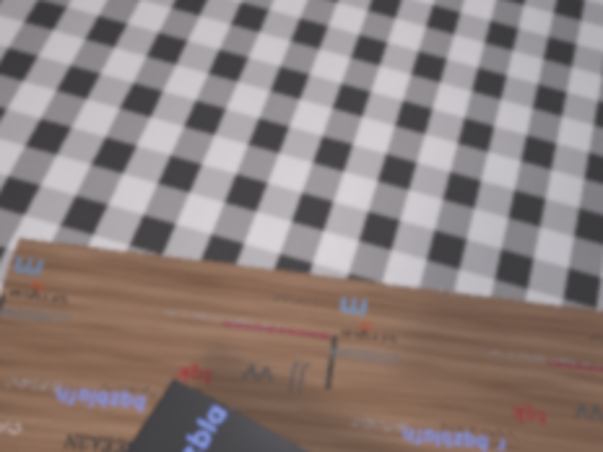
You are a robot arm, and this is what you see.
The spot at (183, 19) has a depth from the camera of thirteen inches.
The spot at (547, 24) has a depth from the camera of twelve inches.
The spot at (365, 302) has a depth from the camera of ten inches.
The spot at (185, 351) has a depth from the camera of ten inches.
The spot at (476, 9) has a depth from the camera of thirteen inches.
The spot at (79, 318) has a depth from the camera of ten inches.
